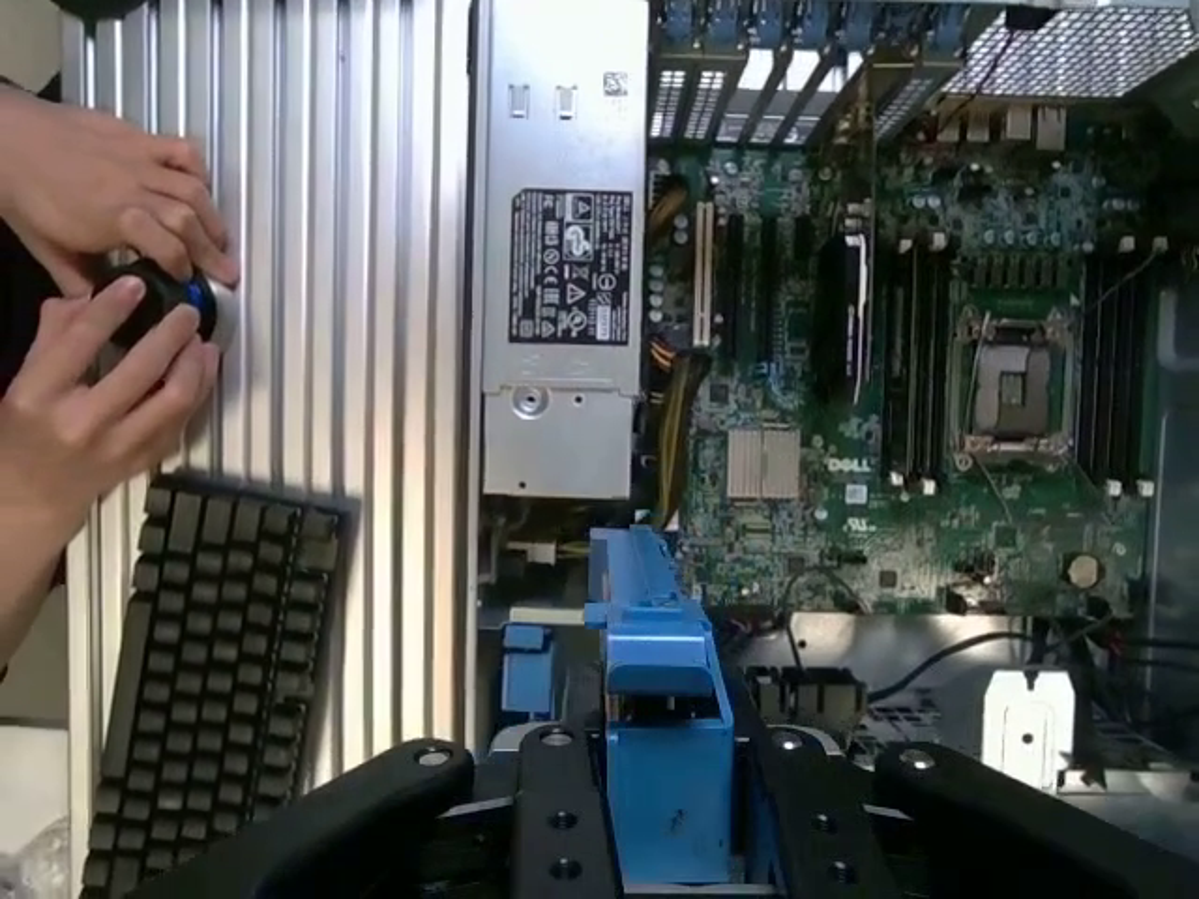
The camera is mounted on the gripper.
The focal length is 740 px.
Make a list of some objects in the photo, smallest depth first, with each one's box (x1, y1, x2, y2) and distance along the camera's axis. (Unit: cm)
- blue plastic clip: [500, 624, 556, 725]; 32.9 cm
- white plastic connector: [506, 541, 558, 566]; 38.2 cm
- black keyboard: [82, 476, 345, 897]; 45.0 cm
- green motherboard: [646, 142, 1167, 614]; 45.1 cm

